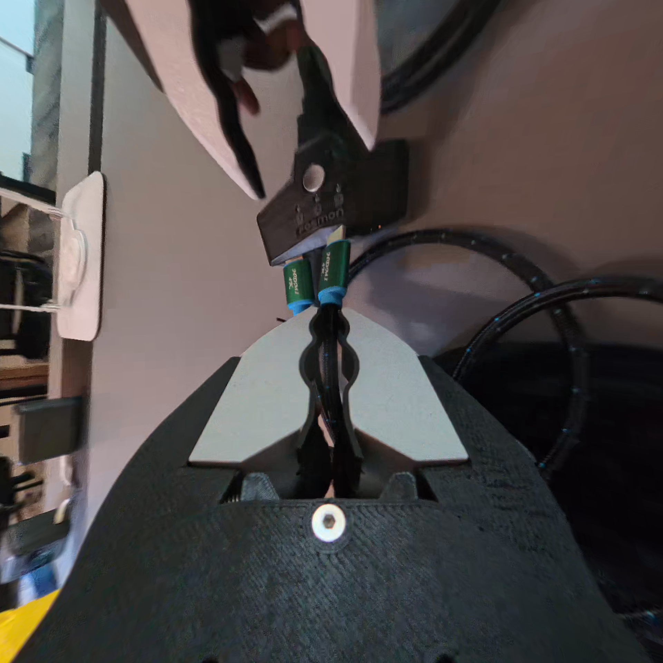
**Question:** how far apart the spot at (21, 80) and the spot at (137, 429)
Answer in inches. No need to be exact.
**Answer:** 206 in

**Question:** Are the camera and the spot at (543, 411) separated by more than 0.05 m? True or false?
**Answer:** true

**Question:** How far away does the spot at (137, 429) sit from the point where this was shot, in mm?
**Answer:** 304 mm

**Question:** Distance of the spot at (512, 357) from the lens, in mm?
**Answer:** 108 mm

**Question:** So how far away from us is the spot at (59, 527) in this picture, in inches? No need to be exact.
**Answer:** 16 in

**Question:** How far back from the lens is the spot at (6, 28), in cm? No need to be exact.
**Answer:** 303 cm

